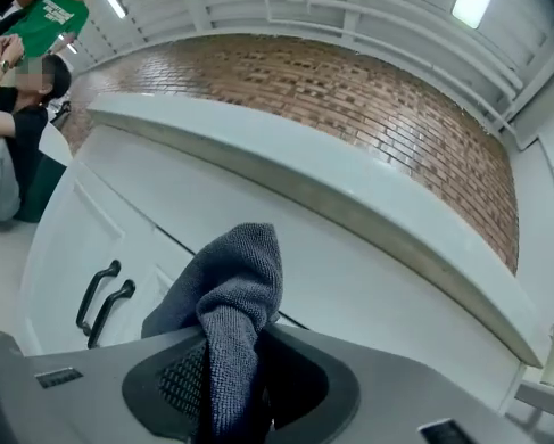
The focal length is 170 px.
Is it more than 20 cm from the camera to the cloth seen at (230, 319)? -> No
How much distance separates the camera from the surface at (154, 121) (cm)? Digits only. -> 15.4
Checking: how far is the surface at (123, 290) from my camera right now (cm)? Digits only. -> 13.0
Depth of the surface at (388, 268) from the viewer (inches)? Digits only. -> 5.6
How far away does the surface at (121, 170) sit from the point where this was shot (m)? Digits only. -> 0.186
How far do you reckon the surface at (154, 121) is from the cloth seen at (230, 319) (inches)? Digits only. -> 8.7
